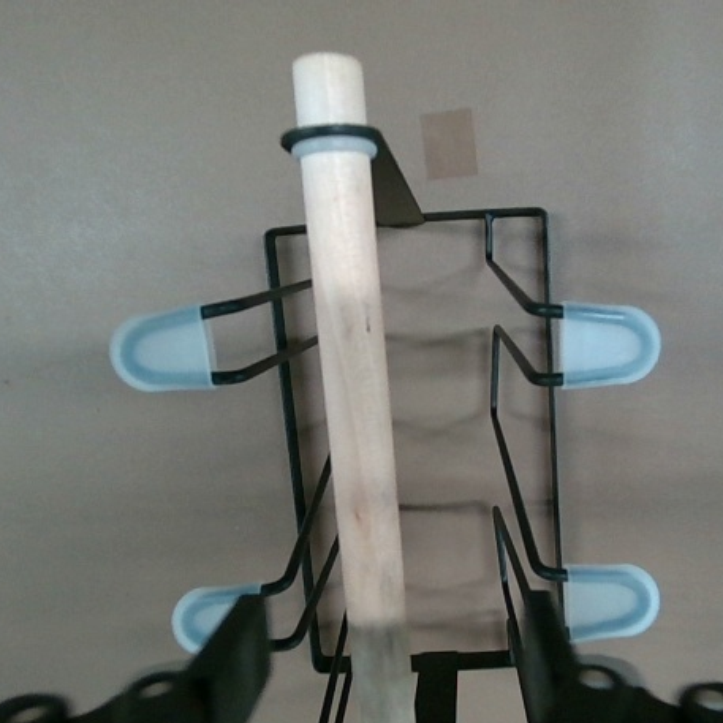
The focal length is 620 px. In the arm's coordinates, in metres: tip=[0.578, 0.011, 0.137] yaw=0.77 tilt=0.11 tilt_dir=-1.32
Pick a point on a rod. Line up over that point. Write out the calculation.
Rod: pixel (352, 396)
Spot straight below the gripper: (396, 618)
Gap right in the picture ≈ -0.004 m
Gap up in the picture ≈ 0.066 m
Picture right, in the arm's axes = (cos(yaw), sin(yaw)) = (cos(0.77), sin(0.77)) = (0.718, 0.696)
Picture up, in the arm's axes = (-sin(yaw), cos(yaw)) = (-0.696, 0.718)
Move = gap right × picture right + gap up × picture up = -0.004 × (0.718, 0.696) + 0.066 × (-0.696, 0.718) = (-0.049, 0.045) m
Goal = tip + move = (0.578, 0.011) + (-0.049, 0.045) = (0.529, 0.056) m
Distance to move = √((-0.049)² + 0.045²) = 0.067 m
Lined up before the move (within 0.02 m)? 0.067 ≥ 0.02, so no
